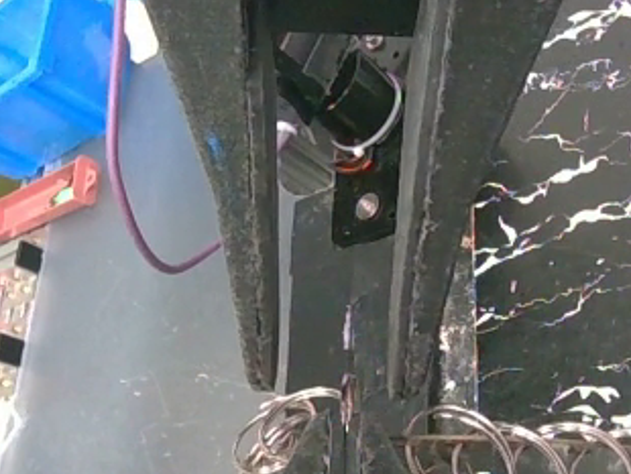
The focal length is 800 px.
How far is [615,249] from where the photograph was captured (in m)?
0.441

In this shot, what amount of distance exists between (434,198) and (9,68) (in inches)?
38.64

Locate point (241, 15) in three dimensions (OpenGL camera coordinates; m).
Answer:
(-0.010, 0.031, -0.119)

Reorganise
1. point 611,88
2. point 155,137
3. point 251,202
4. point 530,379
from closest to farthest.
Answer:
point 251,202 → point 530,379 → point 611,88 → point 155,137

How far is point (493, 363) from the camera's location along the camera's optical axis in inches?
18.21

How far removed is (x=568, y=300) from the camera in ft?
1.465

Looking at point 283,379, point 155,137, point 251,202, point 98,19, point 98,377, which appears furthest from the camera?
point 98,19

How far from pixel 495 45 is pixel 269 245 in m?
0.048

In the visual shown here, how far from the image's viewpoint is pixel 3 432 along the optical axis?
80.6 cm

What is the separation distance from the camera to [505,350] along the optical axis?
460 mm

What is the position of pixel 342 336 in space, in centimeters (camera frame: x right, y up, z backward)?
(1.9, -7.0, -55.0)

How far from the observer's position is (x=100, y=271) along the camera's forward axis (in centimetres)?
80.1

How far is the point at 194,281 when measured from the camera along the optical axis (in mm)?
691

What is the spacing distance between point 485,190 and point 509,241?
45 millimetres

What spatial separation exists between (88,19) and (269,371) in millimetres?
826

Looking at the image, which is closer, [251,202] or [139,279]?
[251,202]

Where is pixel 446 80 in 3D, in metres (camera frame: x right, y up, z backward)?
(0.020, 0.023, -0.122)

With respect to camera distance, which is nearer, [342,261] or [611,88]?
[611,88]

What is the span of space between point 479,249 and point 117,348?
375 mm

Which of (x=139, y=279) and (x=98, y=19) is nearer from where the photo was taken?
(x=139, y=279)

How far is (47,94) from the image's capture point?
848mm

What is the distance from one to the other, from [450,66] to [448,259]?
0.108 feet

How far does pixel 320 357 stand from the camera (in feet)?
1.820
